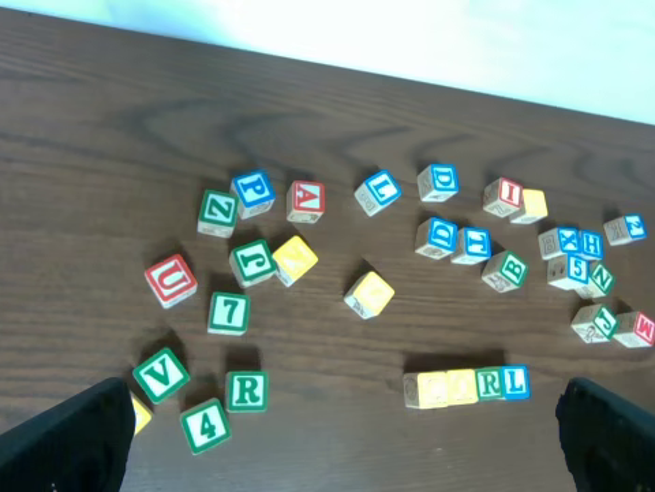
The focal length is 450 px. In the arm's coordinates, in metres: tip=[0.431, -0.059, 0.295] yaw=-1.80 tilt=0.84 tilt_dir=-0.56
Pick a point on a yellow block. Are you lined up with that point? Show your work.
Yellow block: at (430, 380)
Spot straight below the gripper: (218, 399)
Offset right in the picture ~ 0.182 m
Offset up in the picture ~ 0.017 m
Picture right, in the arm's axes = (cos(yaw), sin(yaw)) = (cos(-1.80), sin(-1.80)) = (-0.227, -0.974)
Picture up, in the arm's axes = (-sin(yaw), cos(yaw)) = (0.974, -0.227)
Move = offset right * picture right + offset up * picture up = 0.182 * (-0.227, -0.974) + 0.017 * (0.974, -0.227) = (-0.025, -0.181) m
Goal = tip + move = (0.431, -0.059) + (-0.025, -0.181) = (0.406, -0.240) m
Distance to move = sqrt((-0.025)**2 + (-0.181)**2) = 0.183 m
Lined up (within 0.02 m)? 0.183 >= 0.02, so no
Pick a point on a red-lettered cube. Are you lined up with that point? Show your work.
Red-lettered cube: at (169, 278)
Spot straight below the gripper: (218, 399)
Offset right in the picture ~ -0.046 m
Offset up in the picture ~ 0.090 m
Picture right, in the arm's axes = (cos(yaw), sin(yaw)) = (cos(-1.80), sin(-1.80)) = (-0.227, -0.974)
Picture up, in the arm's axes = (-sin(yaw), cos(yaw)) = (0.974, -0.227)
Move = offset right * picture right + offset up * picture up = -0.046 * (-0.227, -0.974) + 0.090 * (0.974, -0.227) = (0.098, 0.024) m
Goal = tip + move = (0.431, -0.059) + (0.098, 0.024) = (0.529, -0.035) m
Distance to move = sqrt(0.098**2 + 0.024**2) = 0.101 m
Lined up (within 0.02 m)? 0.101 >= 0.02, so no
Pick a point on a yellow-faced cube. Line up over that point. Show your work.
Yellow-faced cube: at (294, 257)
Spot straight below the gripper: (218, 399)
Offset right in the picture ~ 0.053 m
Offset up in the picture ~ 0.118 m
Picture right, in the arm's axes = (cos(yaw), sin(yaw)) = (cos(-1.80), sin(-1.80)) = (-0.227, -0.974)
Picture up, in the arm's axes = (-sin(yaw), cos(yaw)) = (0.974, -0.227)
Move = offset right * picture right + offset up * picture up = 0.053 * (-0.227, -0.974) + 0.118 * (0.974, -0.227) = (0.103, -0.078) m
Goal = tip + move = (0.431, -0.059) + (0.103, -0.078) = (0.534, -0.137) m
Distance to move = sqrt(0.103**2 + (-0.078)**2) = 0.129 m
Lined up already (within 0.02 m)? 0.129 >= 0.02, so no
